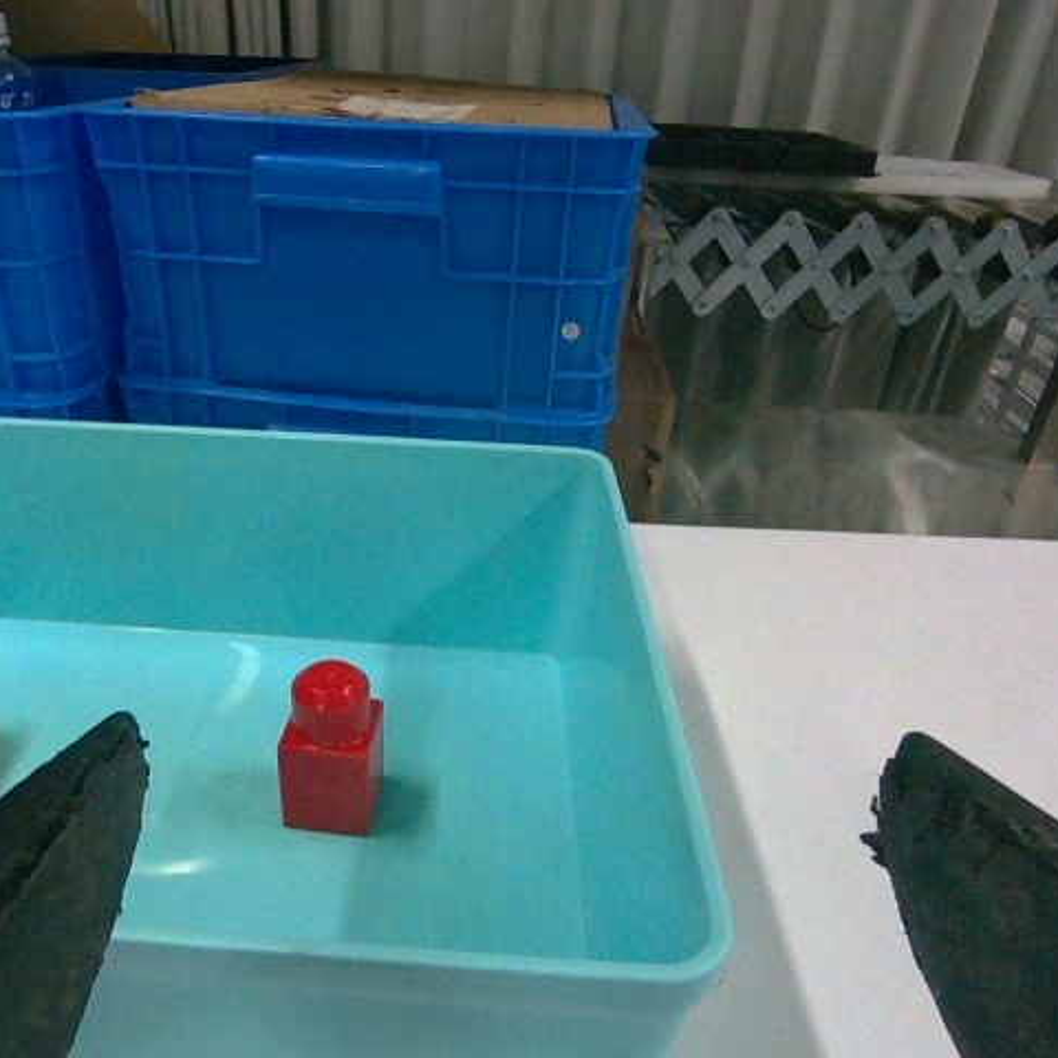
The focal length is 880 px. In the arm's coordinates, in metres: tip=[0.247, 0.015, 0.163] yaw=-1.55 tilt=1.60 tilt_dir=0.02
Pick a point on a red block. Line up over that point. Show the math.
Red block: at (333, 752)
Spot straight below the gripper: below the picture
Offset right in the picture ≈ -0.042 m
Offset up in the picture ≈ 0.143 m
Picture right, in the arm's axes = (cos(yaw), sin(yaw)) = (cos(-1.55), sin(-1.55)) = (0.021, -1.000)
Picture up, in the arm's axes = (-sin(yaw), cos(yaw)) = (1.000, 0.021)
Move = offset right * picture right + offset up * picture up = -0.042 * (0.021, -1.000) + 0.143 * (1.000, 0.021) = (0.142, 0.045) m
New position = tip + move = (0.247, 0.015) + (0.142, 0.045) = (0.389, 0.060) m
Length of the move = sqrt(0.142^2 + 0.045^2) = 0.149 m
Lined up already (within 0.02 m)? 0.149 >= 0.02, so no
